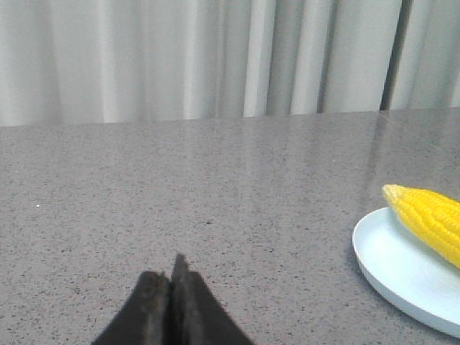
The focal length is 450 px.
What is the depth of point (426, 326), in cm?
33.3
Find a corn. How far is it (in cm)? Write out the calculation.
Location: (433, 217)
Edge pixels: (418, 237), (448, 198)
Span in pixels = sqrt((448 - 418)^2 + (237 - 198)^2) = 49 px
Actual span ≈ 4.3 cm
Depth = focal length * actual span / span in pixels = 450 * 4.3 / 49 = 39.5 cm
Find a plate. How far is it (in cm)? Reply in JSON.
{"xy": [413, 277], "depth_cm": 37.9}
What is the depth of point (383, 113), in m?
0.78
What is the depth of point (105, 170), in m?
0.58
